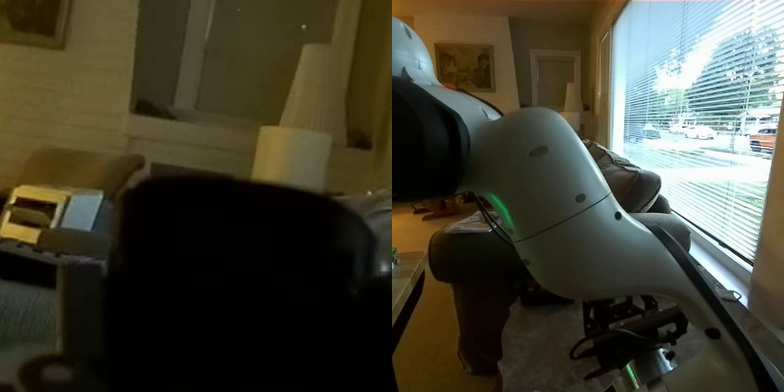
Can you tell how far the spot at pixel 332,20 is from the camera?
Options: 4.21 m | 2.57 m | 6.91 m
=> 4.21 m
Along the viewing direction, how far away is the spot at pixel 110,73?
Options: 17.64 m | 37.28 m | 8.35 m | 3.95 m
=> 3.95 m
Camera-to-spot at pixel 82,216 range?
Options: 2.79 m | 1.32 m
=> 2.79 m
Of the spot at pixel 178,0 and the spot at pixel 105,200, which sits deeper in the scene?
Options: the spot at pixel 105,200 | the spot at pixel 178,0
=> the spot at pixel 178,0
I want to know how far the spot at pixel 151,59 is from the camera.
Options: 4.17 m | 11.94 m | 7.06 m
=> 4.17 m
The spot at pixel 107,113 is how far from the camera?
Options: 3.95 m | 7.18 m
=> 3.95 m
